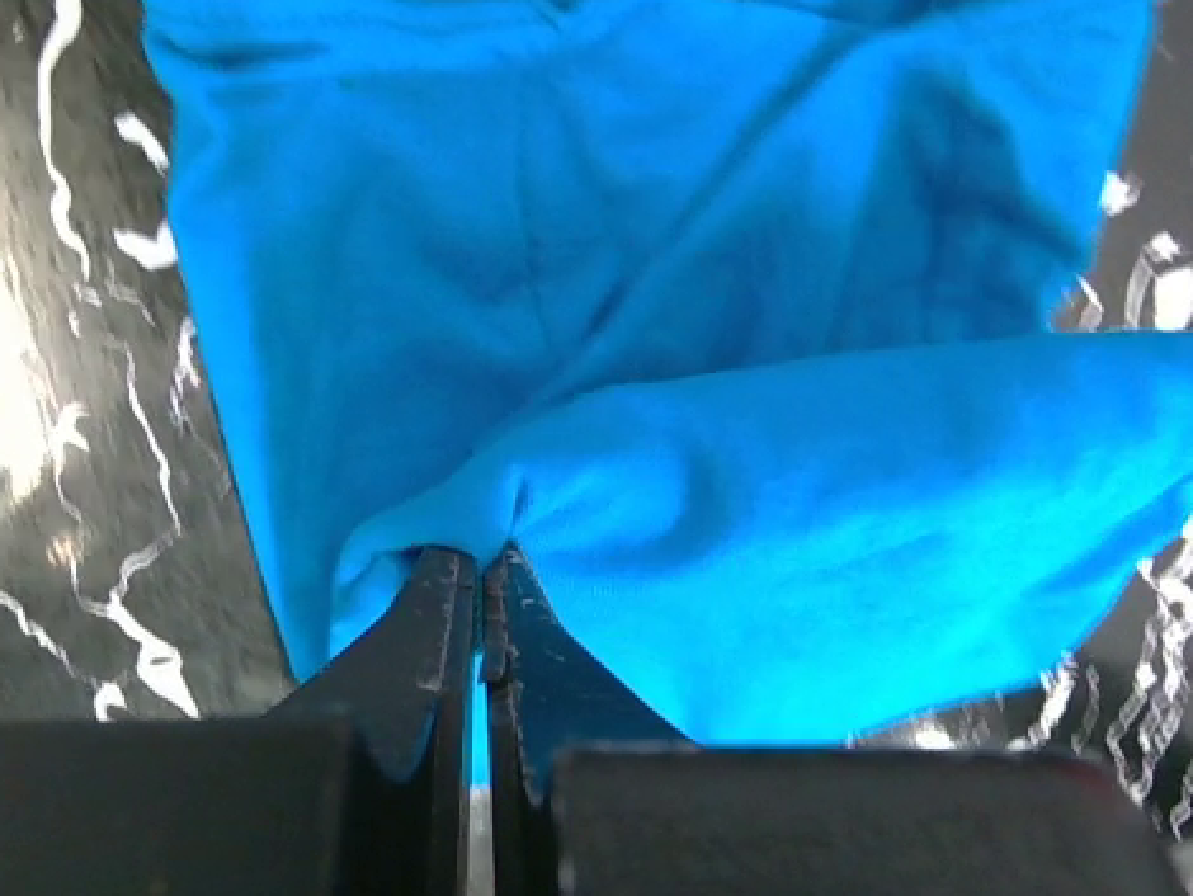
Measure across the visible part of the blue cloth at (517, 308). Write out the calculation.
Physical span ≈ 21.6 cm
Opposite edges: (204, 357), (1097, 218)
Span in the image = √((1097 − 204)² + (357 − 218)²) = 904 px
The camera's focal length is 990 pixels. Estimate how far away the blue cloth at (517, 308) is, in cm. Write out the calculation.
Distance from the camera = focal length × physical span / span in the image = 990 × 21.6 / 904 = 23.7 cm
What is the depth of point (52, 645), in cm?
24.0
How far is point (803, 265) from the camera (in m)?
0.23
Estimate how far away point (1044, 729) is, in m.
0.36
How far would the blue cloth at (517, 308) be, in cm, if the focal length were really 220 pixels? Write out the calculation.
Distance from the camera = focal length × physical span / span in the image = 220 × 21.6 / 904 = 5.3 cm
